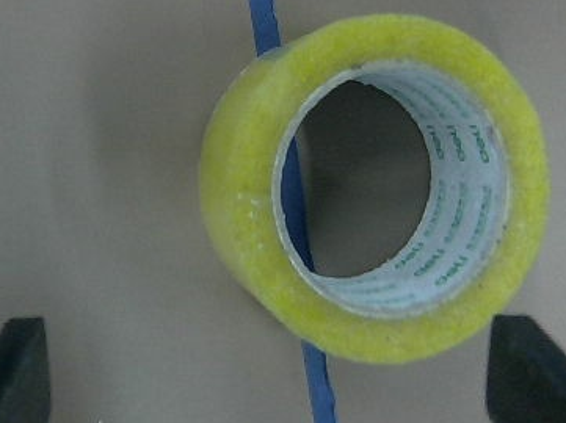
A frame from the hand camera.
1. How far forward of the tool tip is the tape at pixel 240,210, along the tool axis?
About 6 cm.
